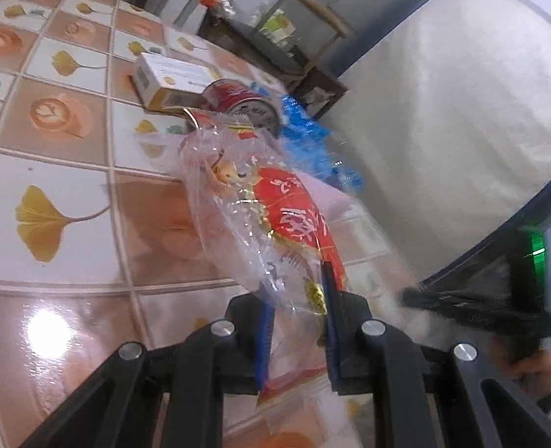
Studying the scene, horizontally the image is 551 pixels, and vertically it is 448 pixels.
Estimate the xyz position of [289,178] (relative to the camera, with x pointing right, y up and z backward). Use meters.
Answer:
(0.006, 0.021, -0.142)

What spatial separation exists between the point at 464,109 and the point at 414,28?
0.727 meters

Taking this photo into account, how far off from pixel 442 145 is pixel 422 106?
28.3cm

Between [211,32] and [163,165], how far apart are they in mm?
1181

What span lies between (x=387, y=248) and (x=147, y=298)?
15.37 inches

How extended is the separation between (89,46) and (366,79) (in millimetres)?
1911

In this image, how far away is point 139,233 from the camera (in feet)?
0.649

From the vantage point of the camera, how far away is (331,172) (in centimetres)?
42.0

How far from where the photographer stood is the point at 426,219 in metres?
1.514

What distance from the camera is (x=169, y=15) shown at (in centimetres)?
135.1

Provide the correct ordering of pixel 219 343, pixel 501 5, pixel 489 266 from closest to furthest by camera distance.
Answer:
pixel 219 343 < pixel 501 5 < pixel 489 266

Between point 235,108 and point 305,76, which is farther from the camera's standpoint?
point 305,76

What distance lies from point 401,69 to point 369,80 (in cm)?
23.9

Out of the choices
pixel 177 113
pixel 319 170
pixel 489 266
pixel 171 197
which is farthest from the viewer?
pixel 489 266

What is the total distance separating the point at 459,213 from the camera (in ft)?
4.592

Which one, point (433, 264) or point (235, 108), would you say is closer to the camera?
point (235, 108)

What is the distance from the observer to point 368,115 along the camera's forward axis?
1779 mm

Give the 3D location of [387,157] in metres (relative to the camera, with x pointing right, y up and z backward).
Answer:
(0.663, 0.387, -1.677)

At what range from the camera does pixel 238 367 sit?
0.233 feet

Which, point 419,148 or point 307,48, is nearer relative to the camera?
point 419,148

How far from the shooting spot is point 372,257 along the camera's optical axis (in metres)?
0.408

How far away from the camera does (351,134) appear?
184.6 cm

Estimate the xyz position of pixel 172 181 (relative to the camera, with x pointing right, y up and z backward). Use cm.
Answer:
(-9.0, 3.5, -25.0)
